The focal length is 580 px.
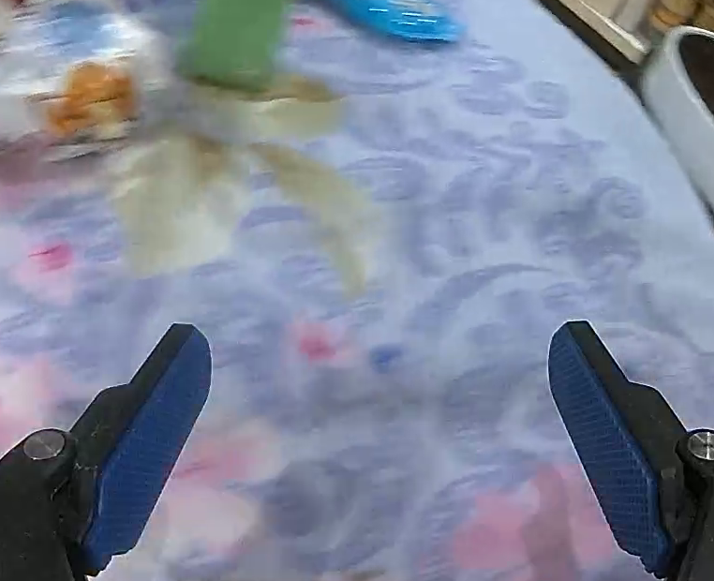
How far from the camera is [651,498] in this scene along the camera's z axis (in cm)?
7.0

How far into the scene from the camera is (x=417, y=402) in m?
0.167

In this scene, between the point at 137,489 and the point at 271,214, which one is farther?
the point at 271,214

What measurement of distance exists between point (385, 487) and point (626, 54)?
1.285m

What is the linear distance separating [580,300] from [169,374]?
15.4cm

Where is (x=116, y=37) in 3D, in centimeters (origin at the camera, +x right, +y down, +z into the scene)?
(-7.7, -7.6, 15.8)

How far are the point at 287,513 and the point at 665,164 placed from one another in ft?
0.729

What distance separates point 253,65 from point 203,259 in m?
0.078

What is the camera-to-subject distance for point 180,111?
19.3cm

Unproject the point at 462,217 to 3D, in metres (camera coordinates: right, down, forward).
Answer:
(0.038, -0.026, 0.204)

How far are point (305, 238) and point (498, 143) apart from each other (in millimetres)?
96

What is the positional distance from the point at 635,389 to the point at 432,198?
0.128 meters

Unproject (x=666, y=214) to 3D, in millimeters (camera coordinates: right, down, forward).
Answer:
(136, -29, 227)

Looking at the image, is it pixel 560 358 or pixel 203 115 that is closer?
pixel 560 358

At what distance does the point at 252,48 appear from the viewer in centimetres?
19.2

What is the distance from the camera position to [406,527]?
5.81 inches

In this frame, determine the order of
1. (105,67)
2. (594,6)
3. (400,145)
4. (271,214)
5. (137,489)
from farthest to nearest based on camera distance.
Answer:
(594,6) → (400,145) → (271,214) → (105,67) → (137,489)

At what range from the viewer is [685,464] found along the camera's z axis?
0.235 feet

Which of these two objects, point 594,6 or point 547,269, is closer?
point 547,269

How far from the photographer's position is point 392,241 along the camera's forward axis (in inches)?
7.56

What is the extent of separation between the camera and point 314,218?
18.8cm

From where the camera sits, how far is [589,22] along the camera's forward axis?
1158mm

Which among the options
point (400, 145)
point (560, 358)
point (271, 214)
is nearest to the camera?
point (560, 358)
